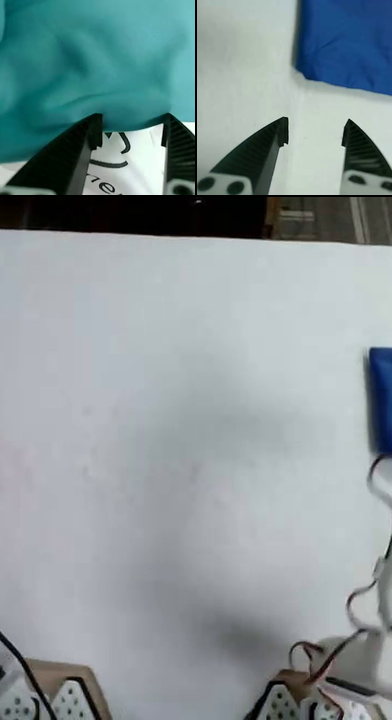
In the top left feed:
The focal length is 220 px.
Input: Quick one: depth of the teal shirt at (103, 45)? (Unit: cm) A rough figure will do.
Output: 14 cm.
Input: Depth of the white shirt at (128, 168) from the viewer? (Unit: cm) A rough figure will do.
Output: 16 cm.
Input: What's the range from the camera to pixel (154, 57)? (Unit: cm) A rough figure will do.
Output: 14 cm.
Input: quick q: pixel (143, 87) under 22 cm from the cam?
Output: Yes.
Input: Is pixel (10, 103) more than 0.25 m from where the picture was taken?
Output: No.
